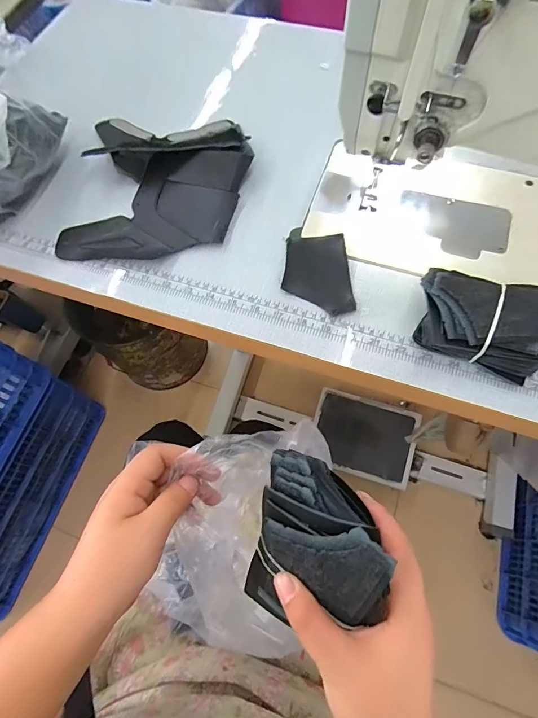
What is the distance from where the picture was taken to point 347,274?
40.2 centimetres

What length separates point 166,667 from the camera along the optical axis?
1.242ft

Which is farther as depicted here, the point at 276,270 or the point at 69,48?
the point at 69,48

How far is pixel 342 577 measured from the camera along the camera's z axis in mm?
212

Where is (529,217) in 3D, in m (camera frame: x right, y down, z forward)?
(0.291, -0.158, 0.425)

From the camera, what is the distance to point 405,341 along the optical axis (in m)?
0.376

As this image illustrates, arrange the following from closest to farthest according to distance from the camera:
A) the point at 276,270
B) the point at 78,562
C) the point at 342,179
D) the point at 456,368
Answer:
the point at 78,562 → the point at 456,368 → the point at 276,270 → the point at 342,179

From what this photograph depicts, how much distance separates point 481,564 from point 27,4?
5.049 feet

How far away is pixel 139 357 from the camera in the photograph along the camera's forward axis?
914 mm

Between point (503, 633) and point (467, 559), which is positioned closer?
point (503, 633)

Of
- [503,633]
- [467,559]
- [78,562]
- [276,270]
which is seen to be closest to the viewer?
[78,562]

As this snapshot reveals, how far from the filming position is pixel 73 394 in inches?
37.61

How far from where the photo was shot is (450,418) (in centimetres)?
61.7

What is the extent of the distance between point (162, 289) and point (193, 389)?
75.8 centimetres

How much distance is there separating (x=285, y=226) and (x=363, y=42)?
0.186 meters

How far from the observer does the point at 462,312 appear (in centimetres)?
33.1

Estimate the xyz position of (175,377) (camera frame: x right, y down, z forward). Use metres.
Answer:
(-0.267, 0.052, 1.081)

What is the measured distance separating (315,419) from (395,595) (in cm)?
80.9

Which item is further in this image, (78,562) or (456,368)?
(456,368)

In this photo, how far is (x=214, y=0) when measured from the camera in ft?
3.311

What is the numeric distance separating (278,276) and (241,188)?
0.456 feet

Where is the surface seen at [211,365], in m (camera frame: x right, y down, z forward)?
(-0.180, 0.020, 1.181)

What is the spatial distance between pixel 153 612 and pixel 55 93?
0.815m
